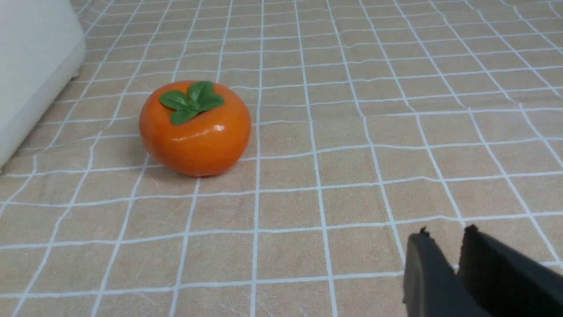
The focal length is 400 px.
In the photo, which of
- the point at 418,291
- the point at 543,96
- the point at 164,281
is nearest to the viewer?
the point at 418,291

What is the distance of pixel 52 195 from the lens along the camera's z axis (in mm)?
319

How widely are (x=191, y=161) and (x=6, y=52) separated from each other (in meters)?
0.183

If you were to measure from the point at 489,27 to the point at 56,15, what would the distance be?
0.481 meters

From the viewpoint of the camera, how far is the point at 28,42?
1.146 feet

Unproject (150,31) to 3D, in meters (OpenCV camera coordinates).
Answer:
(-0.190, -0.183, 0.547)

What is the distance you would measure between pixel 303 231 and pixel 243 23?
373mm

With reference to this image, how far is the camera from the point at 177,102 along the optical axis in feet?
1.002

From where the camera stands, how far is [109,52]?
50.7cm

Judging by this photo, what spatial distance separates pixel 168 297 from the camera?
0.246 metres

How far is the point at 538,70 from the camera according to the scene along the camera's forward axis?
1.349ft

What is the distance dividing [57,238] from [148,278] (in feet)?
0.275

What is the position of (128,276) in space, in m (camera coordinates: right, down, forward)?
(-0.104, 0.071, 0.259)

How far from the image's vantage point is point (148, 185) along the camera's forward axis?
32.1cm

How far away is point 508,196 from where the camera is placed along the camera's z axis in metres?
0.288

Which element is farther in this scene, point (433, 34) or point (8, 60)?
point (433, 34)

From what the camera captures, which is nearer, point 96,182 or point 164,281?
point 164,281

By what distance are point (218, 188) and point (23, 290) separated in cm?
14.3

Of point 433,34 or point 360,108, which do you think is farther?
point 433,34

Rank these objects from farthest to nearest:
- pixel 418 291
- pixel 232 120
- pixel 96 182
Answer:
pixel 96 182, pixel 232 120, pixel 418 291

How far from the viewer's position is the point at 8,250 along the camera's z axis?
0.921ft

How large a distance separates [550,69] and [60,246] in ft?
1.553

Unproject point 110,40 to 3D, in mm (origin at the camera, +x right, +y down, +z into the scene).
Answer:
(-239, -167, 535)
